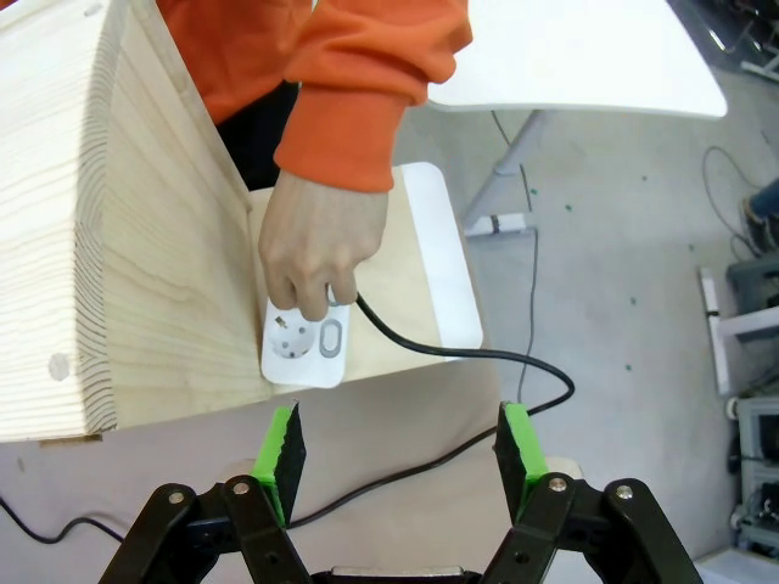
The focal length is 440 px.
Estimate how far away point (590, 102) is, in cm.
55.6
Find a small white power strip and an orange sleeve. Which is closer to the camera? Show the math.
Small white power strip: at (304, 352), depth ≈ 35.2 cm
Orange sleeve: at (366, 57), depth ≈ 23.2 cm
Comparison: 23.2 < 35.2
Answer: orange sleeve
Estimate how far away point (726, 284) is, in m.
1.519
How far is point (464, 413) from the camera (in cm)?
44.3
